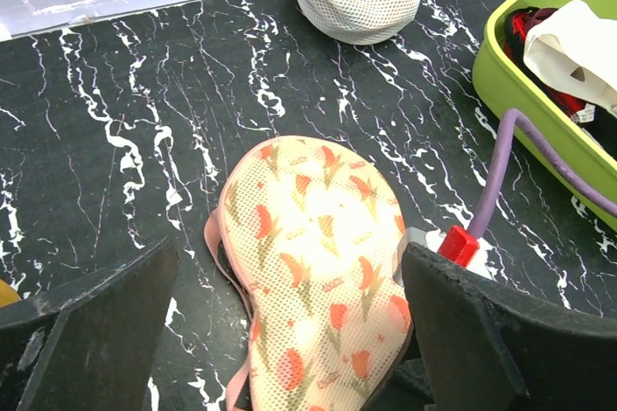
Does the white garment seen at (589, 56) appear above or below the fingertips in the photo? above
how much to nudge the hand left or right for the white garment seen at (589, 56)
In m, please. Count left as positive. -0.300
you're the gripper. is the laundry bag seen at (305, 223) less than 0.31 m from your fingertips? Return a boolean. true
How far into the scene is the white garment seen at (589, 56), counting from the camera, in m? 0.377
